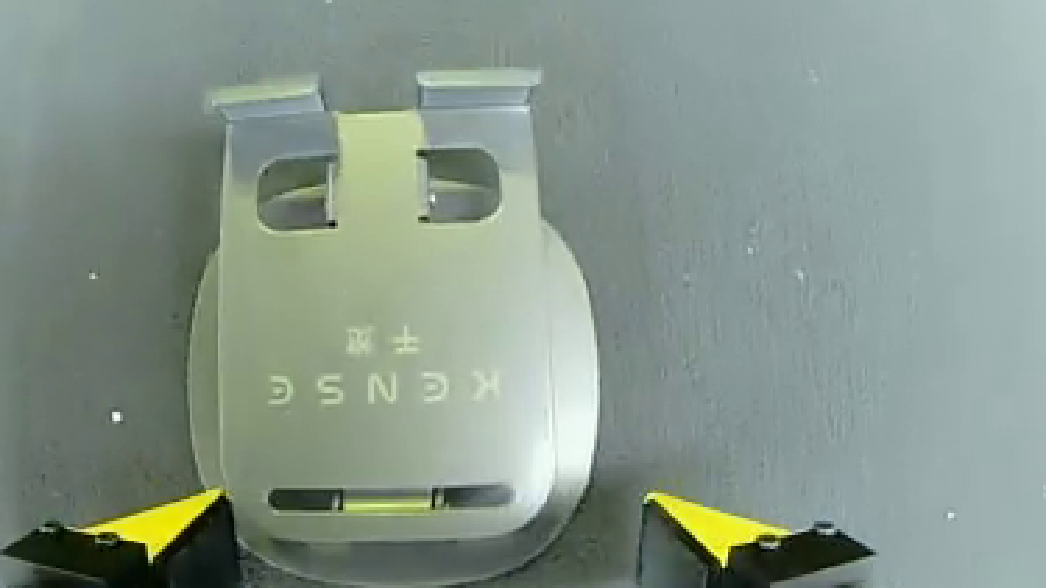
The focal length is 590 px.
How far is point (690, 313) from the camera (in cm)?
11.8
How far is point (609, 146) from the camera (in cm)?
12.4
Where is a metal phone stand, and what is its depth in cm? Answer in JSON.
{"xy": [391, 355], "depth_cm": 9.8}
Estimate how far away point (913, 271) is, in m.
0.12
